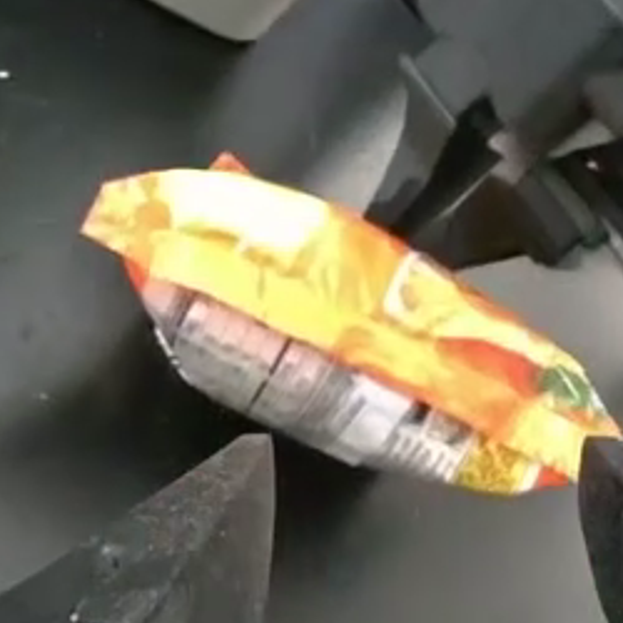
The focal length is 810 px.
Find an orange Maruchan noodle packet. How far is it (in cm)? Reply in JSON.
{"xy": [325, 332], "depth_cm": 15.7}
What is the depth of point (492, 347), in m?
0.170
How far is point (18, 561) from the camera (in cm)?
17.5
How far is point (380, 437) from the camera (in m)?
0.173
